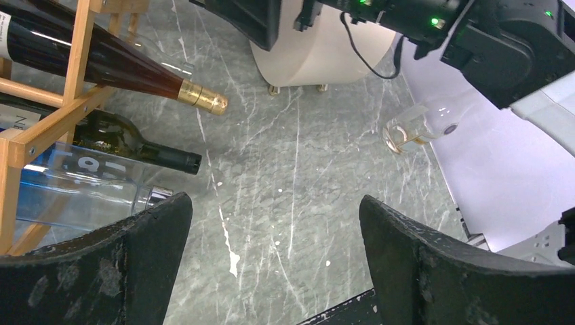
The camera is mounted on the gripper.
remaining stroke from the jaw tips to the wine rack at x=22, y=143: 51 mm
lateral correction for the wine rack: 171 mm left
